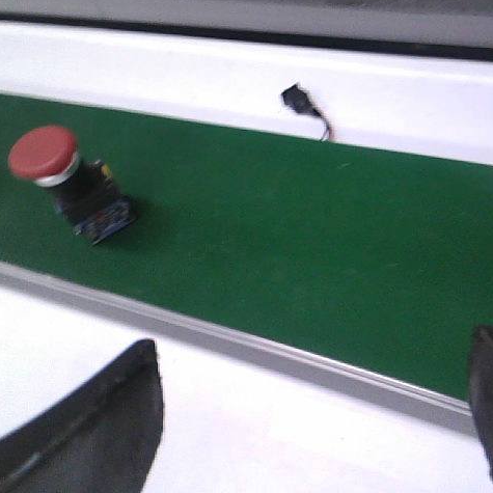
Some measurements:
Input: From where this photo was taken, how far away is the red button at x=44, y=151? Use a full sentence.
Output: In camera coordinates, the red button at x=44, y=151 has a depth of 28 centimeters.
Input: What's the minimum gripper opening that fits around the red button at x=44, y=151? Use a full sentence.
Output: The width of the red button at x=44, y=151 is 4 centimeters.
